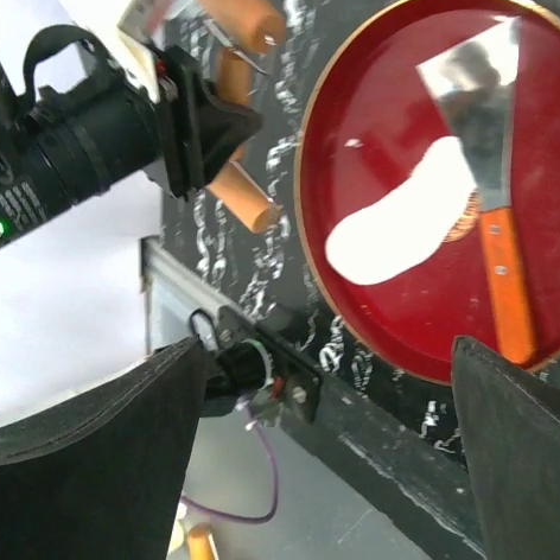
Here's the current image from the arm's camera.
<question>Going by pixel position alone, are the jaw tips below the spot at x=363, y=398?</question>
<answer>no</answer>
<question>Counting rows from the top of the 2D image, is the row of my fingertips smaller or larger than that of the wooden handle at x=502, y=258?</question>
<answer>larger</answer>
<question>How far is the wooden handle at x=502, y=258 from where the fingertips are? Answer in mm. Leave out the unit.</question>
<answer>263</answer>
